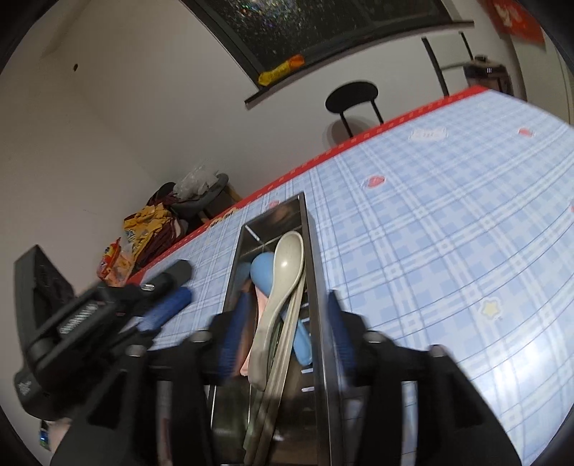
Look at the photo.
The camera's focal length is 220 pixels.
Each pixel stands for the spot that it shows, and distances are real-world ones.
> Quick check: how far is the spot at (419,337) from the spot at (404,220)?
around 11.8 cm
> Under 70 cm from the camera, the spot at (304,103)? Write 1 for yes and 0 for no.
0
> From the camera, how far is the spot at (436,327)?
around 11.6 cm
